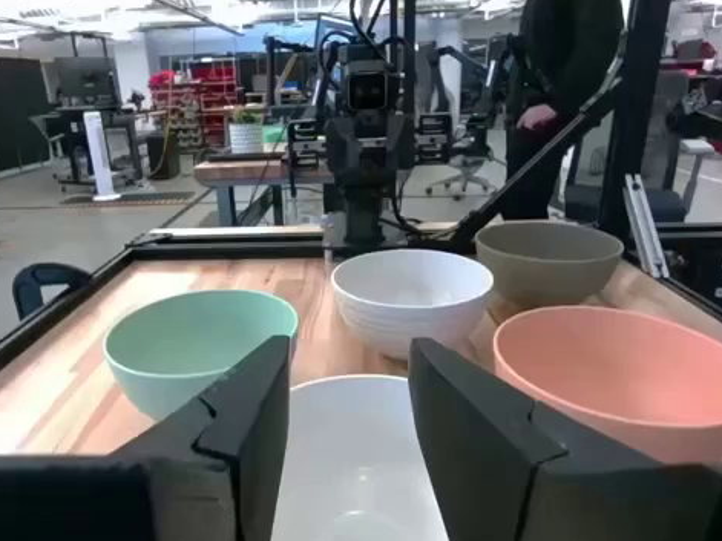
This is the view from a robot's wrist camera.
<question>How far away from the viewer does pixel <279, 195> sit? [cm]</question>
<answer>Maybe 264.4 centimetres.</answer>
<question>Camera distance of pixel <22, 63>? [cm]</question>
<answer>About 475.1 centimetres from the camera.</answer>
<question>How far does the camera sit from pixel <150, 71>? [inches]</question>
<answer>Roughly 192.5 inches from the viewpoint.</answer>
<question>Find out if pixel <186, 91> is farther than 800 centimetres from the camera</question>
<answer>No</answer>
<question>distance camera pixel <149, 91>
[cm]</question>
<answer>Approximately 493.8 centimetres.</answer>
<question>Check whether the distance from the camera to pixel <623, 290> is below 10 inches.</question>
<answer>No</answer>
